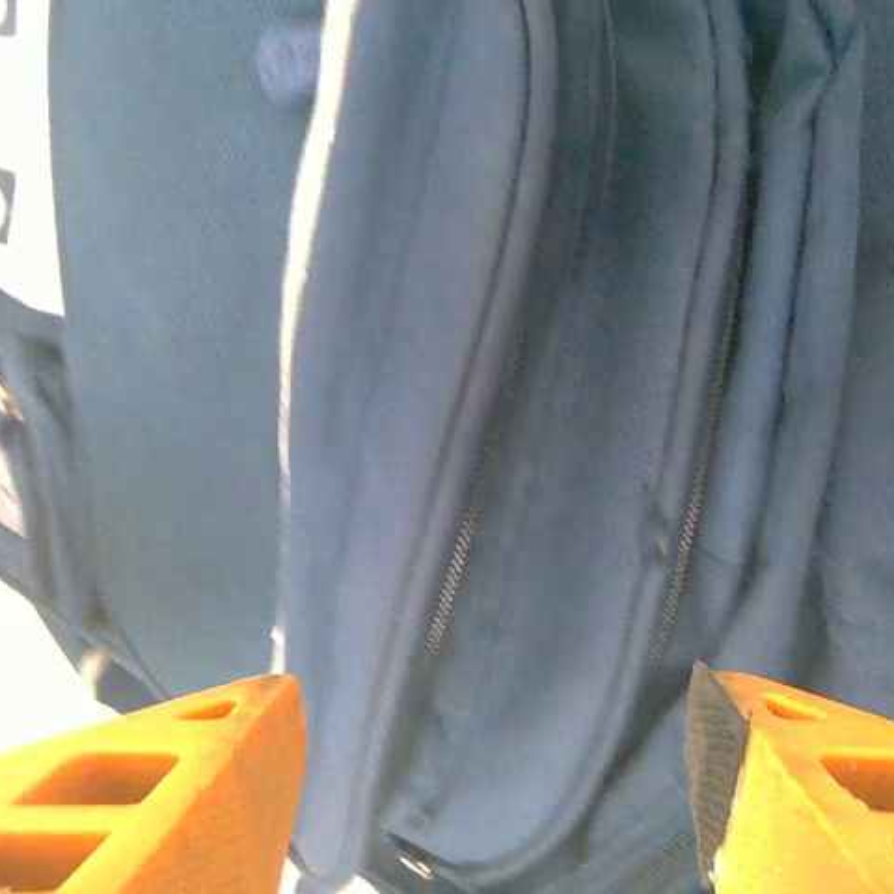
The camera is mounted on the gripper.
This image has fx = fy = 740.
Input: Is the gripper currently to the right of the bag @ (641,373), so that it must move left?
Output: No
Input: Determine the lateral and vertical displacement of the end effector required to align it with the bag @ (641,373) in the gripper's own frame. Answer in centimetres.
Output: 2.6 cm right; 2.2 cm up
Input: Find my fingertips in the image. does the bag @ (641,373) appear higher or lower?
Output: Higher
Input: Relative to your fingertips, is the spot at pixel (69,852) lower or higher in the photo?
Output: Lower
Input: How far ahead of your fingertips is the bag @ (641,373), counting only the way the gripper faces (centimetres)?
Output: 6.0 cm
